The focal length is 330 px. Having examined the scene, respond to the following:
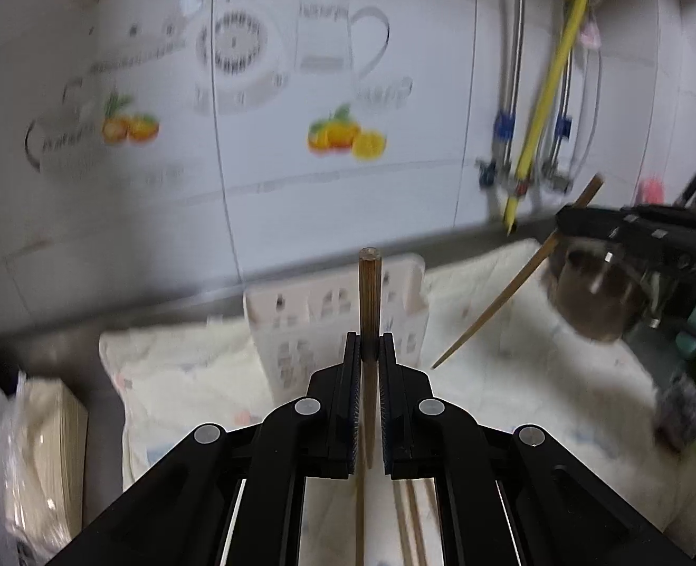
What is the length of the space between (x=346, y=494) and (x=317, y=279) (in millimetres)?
229

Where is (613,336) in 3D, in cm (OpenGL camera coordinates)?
(43.0, -9.7, -39.6)

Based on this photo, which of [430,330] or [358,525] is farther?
[430,330]

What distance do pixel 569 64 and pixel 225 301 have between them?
2.052ft

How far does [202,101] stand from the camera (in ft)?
0.864

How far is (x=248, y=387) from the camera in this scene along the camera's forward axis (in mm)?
383

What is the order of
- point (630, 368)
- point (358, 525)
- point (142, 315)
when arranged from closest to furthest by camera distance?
1. point (358, 525)
2. point (142, 315)
3. point (630, 368)

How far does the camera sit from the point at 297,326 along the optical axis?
0.284m

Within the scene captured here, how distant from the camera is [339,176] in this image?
0.373 metres

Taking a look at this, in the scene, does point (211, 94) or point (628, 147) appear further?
point (628, 147)

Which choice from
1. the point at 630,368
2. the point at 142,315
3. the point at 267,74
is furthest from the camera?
the point at 630,368

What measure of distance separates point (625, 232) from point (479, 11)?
381mm

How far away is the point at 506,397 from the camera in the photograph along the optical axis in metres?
0.364

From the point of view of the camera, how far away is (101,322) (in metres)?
0.316

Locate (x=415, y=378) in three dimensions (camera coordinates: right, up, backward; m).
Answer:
(0.020, -0.030, -0.095)

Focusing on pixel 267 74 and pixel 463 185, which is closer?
pixel 267 74

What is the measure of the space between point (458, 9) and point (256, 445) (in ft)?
1.546

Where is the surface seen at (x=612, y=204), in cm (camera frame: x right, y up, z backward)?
(52.3, 14.8, -47.3)

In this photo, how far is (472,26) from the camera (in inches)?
12.09

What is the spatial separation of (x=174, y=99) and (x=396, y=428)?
0.333m

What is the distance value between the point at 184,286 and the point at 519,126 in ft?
1.789

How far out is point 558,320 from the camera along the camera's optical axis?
0.467 m

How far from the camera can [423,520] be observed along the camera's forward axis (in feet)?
0.825
